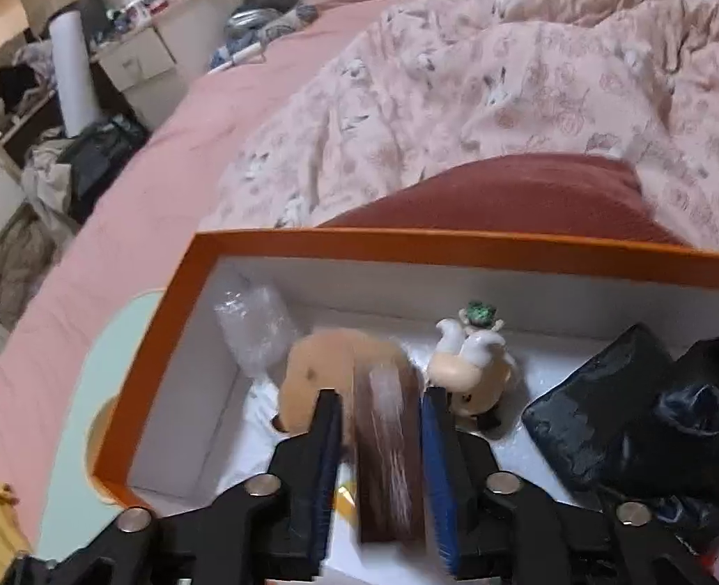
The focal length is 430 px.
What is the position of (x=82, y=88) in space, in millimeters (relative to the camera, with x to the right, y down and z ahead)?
(-1044, -754, 1226)

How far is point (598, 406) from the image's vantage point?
12.6 cm

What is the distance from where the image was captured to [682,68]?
1.551 feet

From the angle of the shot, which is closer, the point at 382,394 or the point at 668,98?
the point at 382,394

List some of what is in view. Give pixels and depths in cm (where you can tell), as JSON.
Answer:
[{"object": "crumpled clear plastic bag", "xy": [254, 325]}, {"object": "tan plush toy", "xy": [320, 367], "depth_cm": 16.7}, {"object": "brown card box", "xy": [388, 466], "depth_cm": 11.5}, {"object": "black pouch", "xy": [644, 424], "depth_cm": 9.0}, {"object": "orange box", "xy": [207, 321], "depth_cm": 19.5}]

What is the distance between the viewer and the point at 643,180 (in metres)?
0.315

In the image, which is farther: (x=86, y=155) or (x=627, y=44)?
(x=86, y=155)

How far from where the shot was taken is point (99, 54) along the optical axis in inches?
45.63

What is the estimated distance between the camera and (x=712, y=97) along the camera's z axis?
430 mm

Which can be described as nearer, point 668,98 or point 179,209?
point 668,98

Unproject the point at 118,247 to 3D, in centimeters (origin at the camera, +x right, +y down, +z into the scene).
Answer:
(-49.2, -9.1, 77.2)

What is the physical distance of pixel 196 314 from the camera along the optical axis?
189 millimetres

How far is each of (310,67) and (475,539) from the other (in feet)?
3.482

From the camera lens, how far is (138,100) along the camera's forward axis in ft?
4.284

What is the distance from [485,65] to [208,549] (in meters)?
0.547

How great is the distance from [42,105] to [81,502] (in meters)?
1.940

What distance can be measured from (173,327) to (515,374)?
0.149 m

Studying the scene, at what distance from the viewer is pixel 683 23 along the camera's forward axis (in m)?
0.459
